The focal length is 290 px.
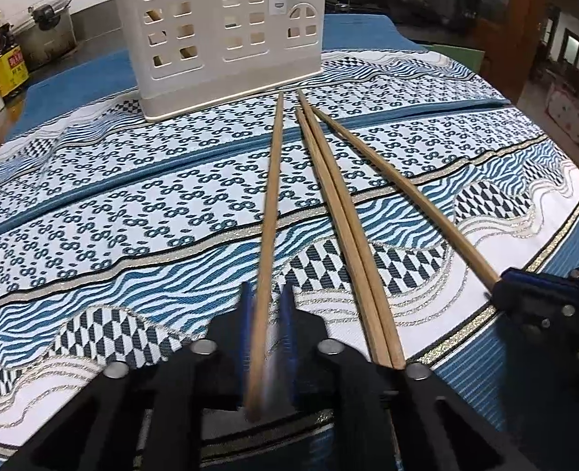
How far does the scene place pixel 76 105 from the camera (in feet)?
0.800

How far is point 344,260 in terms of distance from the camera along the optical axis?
143 mm

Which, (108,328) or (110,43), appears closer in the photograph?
(108,328)

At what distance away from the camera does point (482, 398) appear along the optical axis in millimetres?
100

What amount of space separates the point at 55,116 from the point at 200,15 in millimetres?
226

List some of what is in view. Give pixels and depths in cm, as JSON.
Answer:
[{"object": "cloth", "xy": [79, 179], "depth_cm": 16.7}, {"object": "cream holder", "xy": [218, 30], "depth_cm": 17.8}]

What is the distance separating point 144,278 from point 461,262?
0.174m

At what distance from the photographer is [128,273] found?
131mm

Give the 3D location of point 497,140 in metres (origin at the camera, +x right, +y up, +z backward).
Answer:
(0.215, 0.092, -0.224)

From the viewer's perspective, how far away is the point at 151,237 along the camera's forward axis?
0.145 meters

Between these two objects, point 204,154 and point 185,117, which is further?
point 185,117

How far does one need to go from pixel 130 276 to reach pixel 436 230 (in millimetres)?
174

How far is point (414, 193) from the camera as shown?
168 millimetres

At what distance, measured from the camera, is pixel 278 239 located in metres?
0.151

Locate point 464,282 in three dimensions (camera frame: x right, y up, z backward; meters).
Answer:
(0.098, -0.027, -0.137)

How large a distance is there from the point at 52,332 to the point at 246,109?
0.707 ft

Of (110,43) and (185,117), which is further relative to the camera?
(110,43)

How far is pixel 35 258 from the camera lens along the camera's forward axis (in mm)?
130
